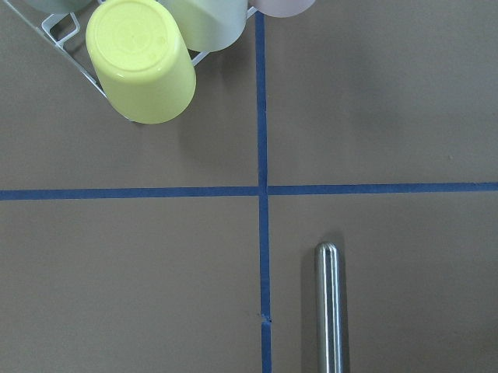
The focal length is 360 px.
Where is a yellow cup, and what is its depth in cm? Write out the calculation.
Position in the image: (137, 50)
Edge pixels: (97, 76), (183, 42)
Size in the image = √((183 - 97)² + (76 - 42)²) = 92 px
True size ≈ 5.9 cm
Distance from the camera = focal length × true size / size in the image = 360 × 5.9 / 92 = 23.1 cm
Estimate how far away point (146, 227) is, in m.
0.374
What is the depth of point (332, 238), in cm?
38.5
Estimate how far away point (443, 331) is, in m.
0.389
